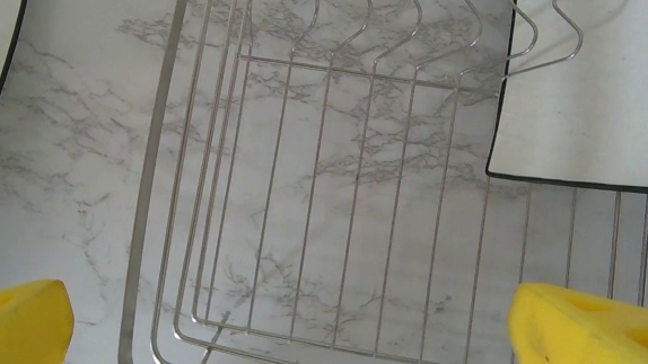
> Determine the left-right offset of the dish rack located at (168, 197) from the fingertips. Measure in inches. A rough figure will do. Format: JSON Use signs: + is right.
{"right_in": -4}
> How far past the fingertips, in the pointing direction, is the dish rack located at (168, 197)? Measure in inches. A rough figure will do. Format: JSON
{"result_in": 9}
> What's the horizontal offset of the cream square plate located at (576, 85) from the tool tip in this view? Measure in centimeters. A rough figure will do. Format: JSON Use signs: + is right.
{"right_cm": 17}
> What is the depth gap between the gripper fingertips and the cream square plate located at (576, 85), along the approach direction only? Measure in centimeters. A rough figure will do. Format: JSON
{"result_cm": 18}
